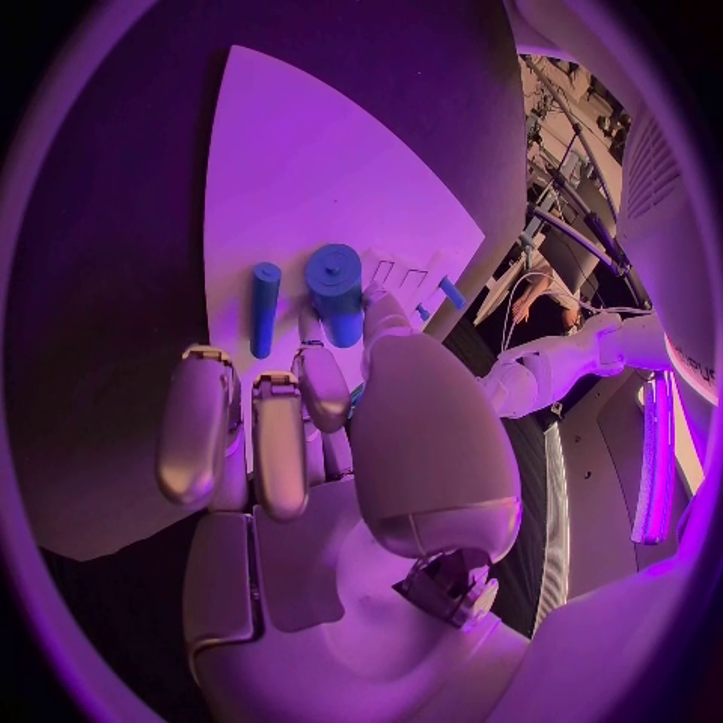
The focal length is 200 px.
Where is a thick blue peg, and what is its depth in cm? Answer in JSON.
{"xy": [336, 288], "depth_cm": 10.6}
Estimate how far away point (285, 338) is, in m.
0.15
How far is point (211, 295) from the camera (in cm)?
8.6
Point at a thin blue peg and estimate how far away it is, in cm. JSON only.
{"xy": [264, 309], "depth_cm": 9.8}
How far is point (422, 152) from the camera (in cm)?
10.5
